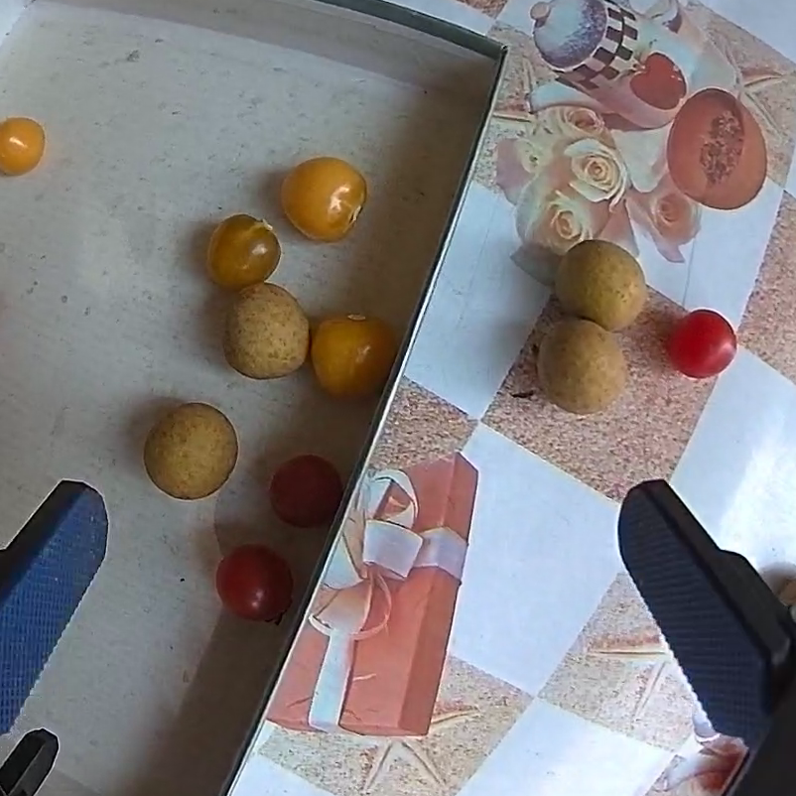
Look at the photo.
To grasp the orange fruit near x=323, y=193, what opening width is needed (inches)? No need to be exact.
Answer:
1 inch
